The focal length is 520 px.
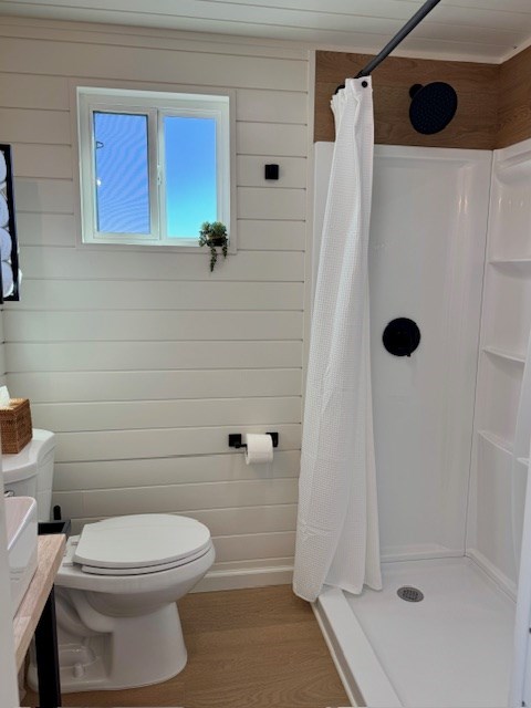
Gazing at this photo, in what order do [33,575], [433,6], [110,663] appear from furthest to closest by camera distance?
[110,663] > [433,6] > [33,575]

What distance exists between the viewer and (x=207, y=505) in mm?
2357

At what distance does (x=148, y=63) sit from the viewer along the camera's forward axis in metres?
2.04

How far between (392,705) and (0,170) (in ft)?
7.08

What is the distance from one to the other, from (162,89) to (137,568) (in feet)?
5.97

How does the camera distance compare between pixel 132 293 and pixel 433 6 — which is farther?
pixel 132 293

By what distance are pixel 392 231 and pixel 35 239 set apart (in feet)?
4.98

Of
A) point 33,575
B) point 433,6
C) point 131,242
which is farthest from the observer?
point 131,242

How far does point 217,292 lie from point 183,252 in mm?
220

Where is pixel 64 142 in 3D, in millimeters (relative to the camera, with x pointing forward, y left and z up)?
(2031, 791, 835)

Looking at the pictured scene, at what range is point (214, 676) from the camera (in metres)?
1.91

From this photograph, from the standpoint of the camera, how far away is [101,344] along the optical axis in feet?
7.15

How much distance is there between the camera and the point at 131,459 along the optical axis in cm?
227

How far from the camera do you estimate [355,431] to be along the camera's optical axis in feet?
6.98

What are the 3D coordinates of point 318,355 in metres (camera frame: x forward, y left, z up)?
(2.09, -0.21, -0.01)

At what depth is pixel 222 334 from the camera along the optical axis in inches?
89.0

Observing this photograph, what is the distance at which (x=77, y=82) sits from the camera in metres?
2.00

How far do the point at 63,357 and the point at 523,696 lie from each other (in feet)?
6.21

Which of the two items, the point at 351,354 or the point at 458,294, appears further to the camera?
the point at 458,294

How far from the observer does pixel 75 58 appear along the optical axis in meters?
1.99

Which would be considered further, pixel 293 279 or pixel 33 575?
pixel 293 279

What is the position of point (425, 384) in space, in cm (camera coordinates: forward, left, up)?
(245, -76, -14)

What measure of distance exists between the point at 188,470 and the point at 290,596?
755 millimetres
